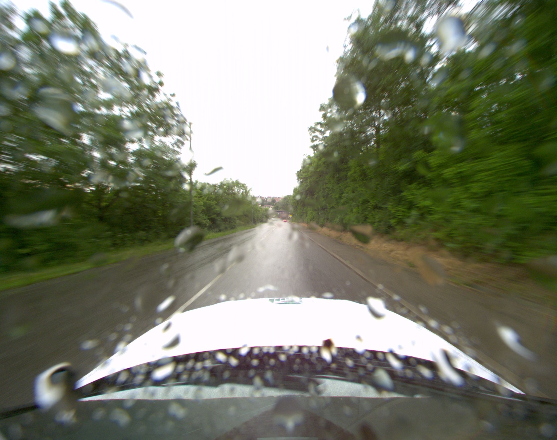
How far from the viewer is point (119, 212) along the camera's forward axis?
1040cm

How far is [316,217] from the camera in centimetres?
3021

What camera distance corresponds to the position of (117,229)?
1074cm

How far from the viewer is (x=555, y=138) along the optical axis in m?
4.16

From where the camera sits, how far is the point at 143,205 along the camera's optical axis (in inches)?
504

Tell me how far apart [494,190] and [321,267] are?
4.94 meters

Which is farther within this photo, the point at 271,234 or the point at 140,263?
the point at 271,234

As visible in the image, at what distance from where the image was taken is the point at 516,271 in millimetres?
4625

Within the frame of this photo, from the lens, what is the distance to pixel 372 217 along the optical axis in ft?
40.3

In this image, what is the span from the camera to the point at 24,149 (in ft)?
19.2

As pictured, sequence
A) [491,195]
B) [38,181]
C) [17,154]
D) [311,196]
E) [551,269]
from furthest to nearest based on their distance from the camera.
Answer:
[311,196]
[38,181]
[17,154]
[491,195]
[551,269]

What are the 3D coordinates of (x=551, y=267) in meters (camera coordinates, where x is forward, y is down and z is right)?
(4.08, 0.94, 5.27)

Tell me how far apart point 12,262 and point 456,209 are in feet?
42.4

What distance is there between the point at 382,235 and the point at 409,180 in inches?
125

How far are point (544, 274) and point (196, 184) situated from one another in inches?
932

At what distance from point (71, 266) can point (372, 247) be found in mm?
11795

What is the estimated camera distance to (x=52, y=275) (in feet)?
17.6

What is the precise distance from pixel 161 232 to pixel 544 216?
630 inches

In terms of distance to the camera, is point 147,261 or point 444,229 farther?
point 147,261

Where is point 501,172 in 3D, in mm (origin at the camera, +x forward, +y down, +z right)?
(4986, -1086, 5229)

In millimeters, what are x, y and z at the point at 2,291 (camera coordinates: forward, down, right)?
(4364, 1513, -5863)

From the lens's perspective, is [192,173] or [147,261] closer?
[147,261]

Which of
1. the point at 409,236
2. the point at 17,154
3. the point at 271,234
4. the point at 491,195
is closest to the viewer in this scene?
the point at 491,195
